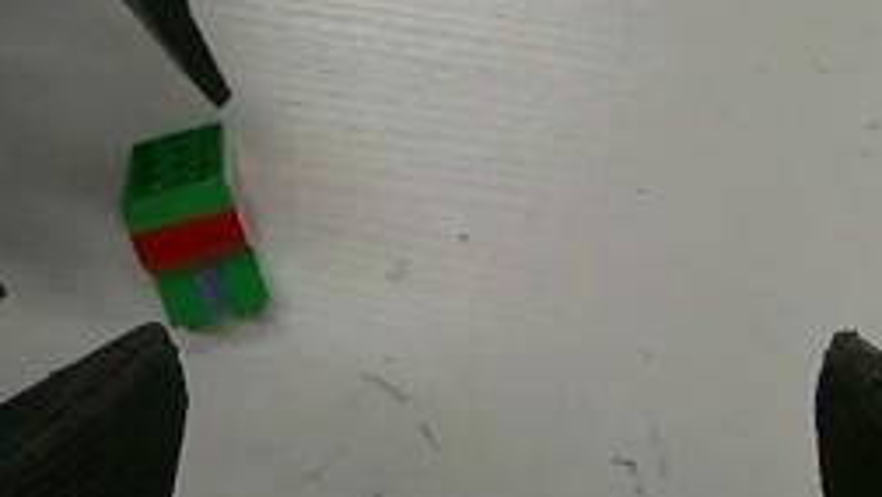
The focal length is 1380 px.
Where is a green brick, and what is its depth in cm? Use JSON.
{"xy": [176, 176], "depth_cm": 41.3}
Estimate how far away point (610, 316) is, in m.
0.469
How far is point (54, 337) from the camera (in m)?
0.448
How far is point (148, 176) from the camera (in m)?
0.423
